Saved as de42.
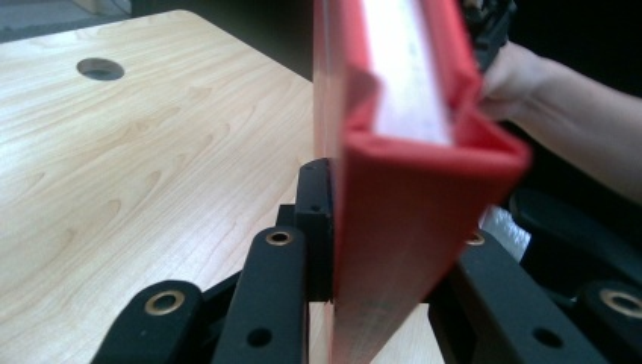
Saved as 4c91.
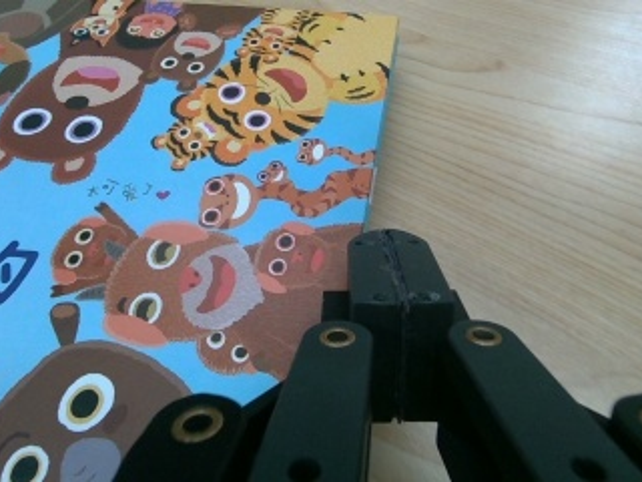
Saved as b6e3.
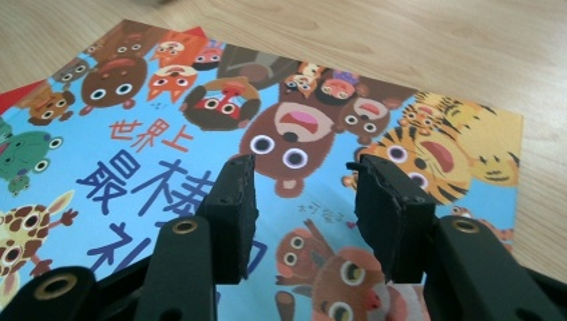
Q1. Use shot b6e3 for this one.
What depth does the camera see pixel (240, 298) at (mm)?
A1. 105

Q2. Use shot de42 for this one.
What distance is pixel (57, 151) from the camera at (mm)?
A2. 304

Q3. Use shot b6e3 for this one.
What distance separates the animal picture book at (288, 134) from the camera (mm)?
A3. 145

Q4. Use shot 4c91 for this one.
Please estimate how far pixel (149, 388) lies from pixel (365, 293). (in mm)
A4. 55

